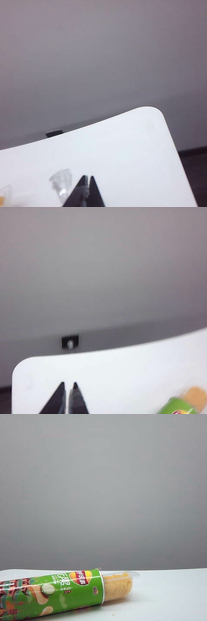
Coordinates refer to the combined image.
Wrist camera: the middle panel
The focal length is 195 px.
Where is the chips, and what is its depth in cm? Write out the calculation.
Position in the image: (197, 396)
Opposite edges: (188, 390), (206, 405)
Span in the image = √((206 - 188)² + (405 - 390)²) = 23 px
Physical span ≈ 4.6 cm
Depth = focal length · physical span / span in the image = 195 · 4.6 / 23 = 39.0 cm
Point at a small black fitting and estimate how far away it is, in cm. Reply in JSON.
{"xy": [70, 342], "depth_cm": 98.9}
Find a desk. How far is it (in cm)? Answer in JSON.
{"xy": [118, 370], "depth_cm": 50.2}
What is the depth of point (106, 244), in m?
0.699
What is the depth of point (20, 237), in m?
0.618
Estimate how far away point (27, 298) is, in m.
0.768
